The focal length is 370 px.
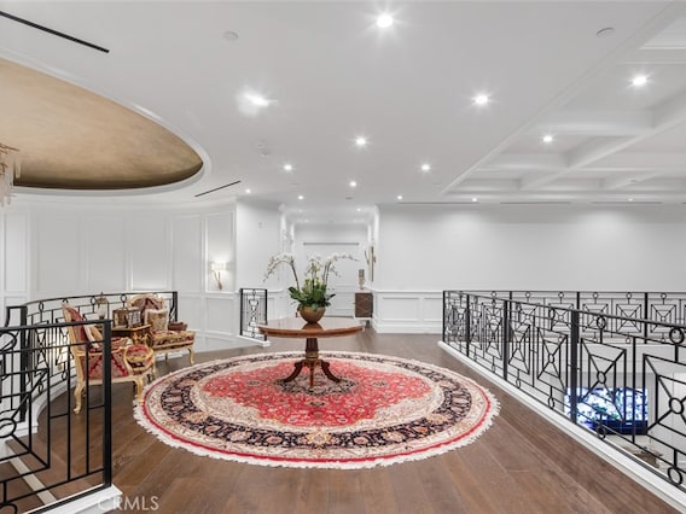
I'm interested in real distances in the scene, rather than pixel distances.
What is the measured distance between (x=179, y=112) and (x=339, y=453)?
3.49 metres

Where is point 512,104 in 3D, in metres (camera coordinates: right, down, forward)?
(1.60, -1.44, 3.60)

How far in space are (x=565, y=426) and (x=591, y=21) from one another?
10.5ft

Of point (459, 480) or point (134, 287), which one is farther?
point (134, 287)

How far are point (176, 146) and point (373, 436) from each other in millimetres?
5006

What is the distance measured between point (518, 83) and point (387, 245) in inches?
225

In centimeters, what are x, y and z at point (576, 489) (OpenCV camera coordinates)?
(155, 154, 255)

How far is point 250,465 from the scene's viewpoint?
278cm

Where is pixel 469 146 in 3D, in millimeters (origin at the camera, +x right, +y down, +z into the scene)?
(1596, -1406, 4822)

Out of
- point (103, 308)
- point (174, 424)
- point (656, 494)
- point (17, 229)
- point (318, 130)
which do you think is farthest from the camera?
point (17, 229)

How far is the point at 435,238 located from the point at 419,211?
2.37 feet

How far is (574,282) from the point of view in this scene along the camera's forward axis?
8884mm

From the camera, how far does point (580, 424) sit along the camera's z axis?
3431mm

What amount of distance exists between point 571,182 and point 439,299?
368 centimetres

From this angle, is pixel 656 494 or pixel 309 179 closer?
pixel 656 494

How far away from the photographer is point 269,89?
3.23 metres

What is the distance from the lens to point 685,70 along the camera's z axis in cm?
360

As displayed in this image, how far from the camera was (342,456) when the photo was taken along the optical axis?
2.90 meters

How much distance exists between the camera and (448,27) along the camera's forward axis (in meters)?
2.42

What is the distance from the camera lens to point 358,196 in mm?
7898

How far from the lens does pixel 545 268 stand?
8.89 meters

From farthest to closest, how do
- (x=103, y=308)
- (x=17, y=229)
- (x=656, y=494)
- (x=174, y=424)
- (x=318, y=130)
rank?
(x=17, y=229), (x=103, y=308), (x=318, y=130), (x=174, y=424), (x=656, y=494)
